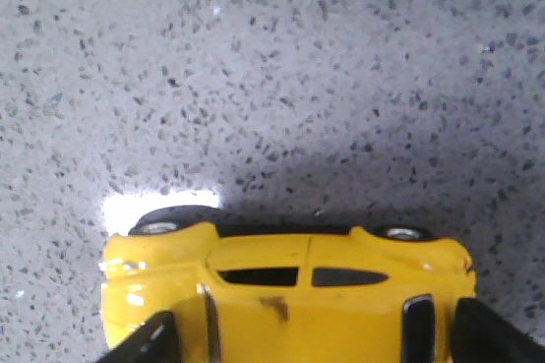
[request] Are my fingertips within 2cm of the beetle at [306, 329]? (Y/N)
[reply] Y
